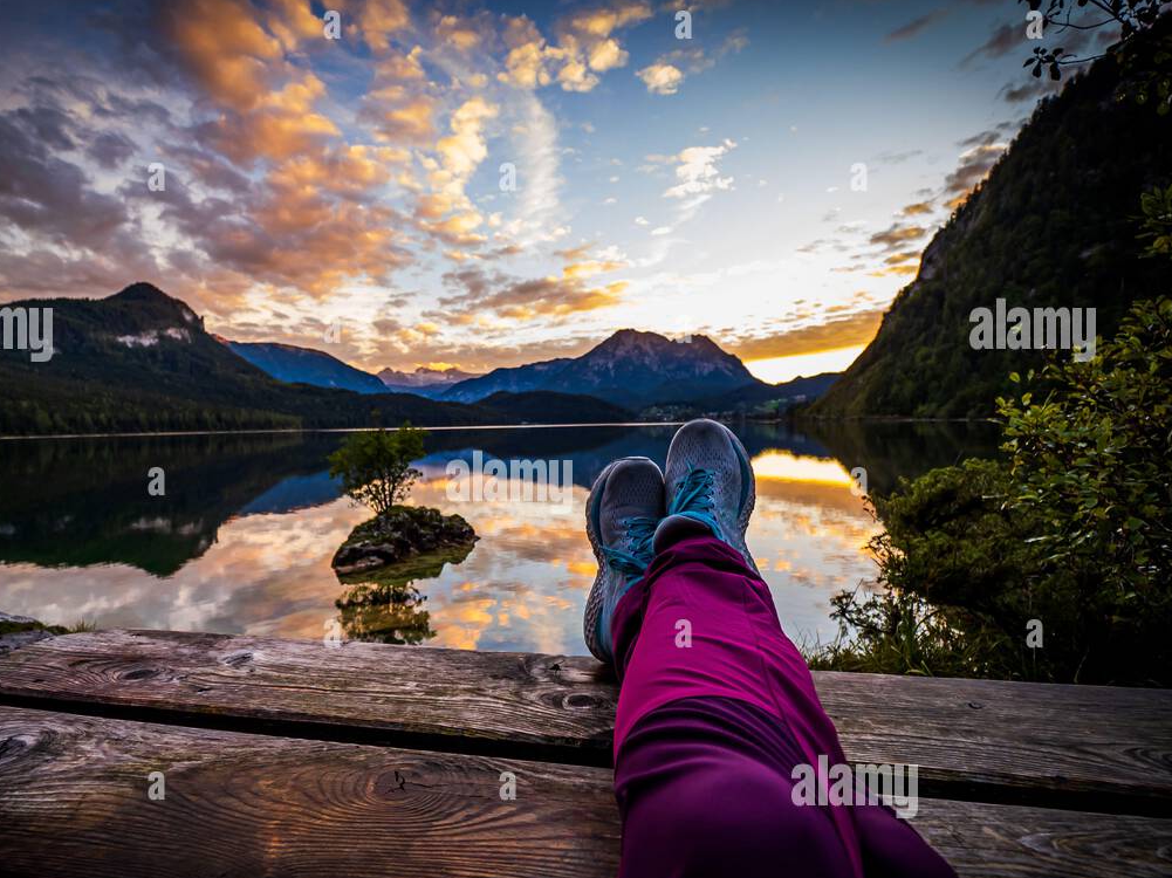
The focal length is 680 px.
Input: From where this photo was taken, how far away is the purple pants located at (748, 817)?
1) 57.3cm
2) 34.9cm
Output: 1) 57.3cm
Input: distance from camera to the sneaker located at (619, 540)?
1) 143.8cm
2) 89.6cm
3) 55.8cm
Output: 2) 89.6cm
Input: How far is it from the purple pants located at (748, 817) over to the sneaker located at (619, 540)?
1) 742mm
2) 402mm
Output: 2) 402mm
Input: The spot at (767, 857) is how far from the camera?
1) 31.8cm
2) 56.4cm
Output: 2) 56.4cm
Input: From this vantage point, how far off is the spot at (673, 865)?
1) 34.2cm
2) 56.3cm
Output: 2) 56.3cm
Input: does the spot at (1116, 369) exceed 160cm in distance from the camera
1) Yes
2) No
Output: 2) No
